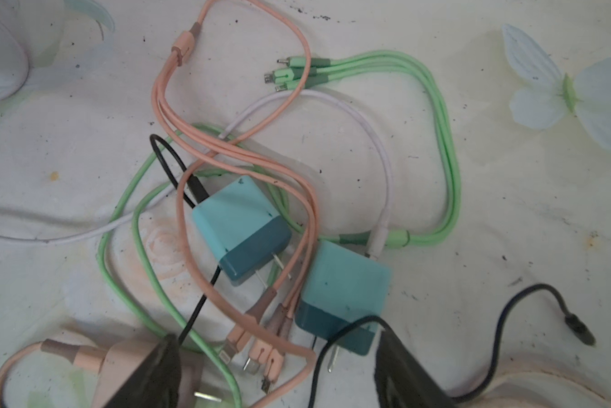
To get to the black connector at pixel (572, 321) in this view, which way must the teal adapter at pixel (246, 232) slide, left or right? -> right
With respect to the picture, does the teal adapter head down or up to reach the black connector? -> down
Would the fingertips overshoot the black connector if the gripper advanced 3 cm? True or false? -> false
